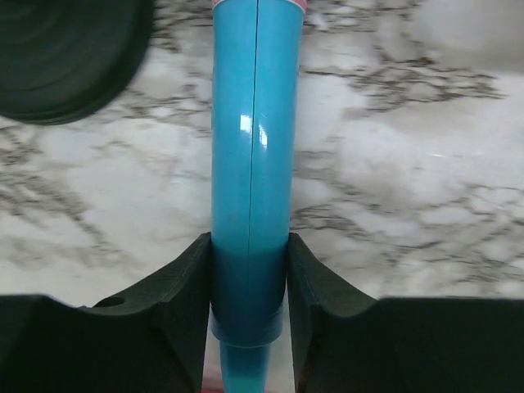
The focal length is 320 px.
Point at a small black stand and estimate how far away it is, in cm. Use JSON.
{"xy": [66, 49], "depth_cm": 13.5}
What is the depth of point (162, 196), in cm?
15.5
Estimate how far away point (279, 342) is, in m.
0.160
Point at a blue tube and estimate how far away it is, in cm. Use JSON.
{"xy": [252, 164], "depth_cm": 11.7}
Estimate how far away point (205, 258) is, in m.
0.120
